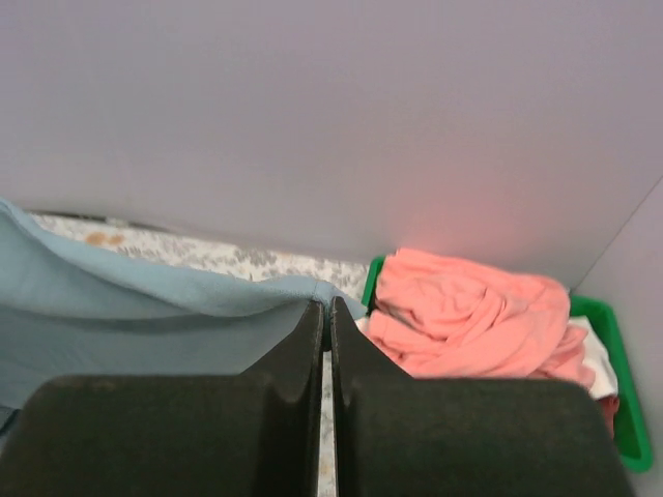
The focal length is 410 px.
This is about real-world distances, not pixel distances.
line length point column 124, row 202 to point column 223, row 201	21.0 cm
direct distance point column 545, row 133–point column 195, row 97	48.6 cm
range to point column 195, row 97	58.6 cm
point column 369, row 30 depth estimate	48.0 cm
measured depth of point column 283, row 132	59.9 cm
